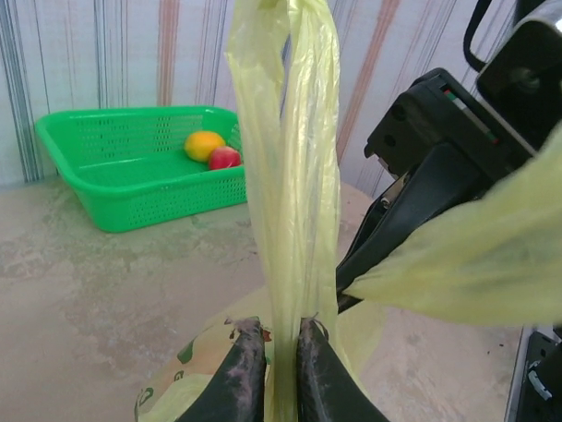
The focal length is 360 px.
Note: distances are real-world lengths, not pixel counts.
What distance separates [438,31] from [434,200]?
691 millimetres

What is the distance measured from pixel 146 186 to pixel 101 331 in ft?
0.59

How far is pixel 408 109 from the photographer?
0.15 m

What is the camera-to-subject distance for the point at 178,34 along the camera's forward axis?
2.279 ft

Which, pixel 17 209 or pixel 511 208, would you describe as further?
pixel 17 209

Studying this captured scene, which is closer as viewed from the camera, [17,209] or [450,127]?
[450,127]

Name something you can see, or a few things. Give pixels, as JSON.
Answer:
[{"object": "plastic bag", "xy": [287, 177]}]

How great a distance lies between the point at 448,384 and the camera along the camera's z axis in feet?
1.42

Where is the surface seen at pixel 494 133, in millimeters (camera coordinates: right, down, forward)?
(84, -31, 143)

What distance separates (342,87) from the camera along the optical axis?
2.737 feet

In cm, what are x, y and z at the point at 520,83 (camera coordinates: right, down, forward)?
(7.7, -4.1, 11.6)

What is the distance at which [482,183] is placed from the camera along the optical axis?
140 mm

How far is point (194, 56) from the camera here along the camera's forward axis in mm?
749

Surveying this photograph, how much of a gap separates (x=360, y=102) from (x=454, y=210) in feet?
2.45

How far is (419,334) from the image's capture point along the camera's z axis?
0.49 metres

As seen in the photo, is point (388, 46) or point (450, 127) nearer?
point (450, 127)

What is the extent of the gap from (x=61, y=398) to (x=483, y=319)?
36.0 cm

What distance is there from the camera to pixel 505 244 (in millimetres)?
112
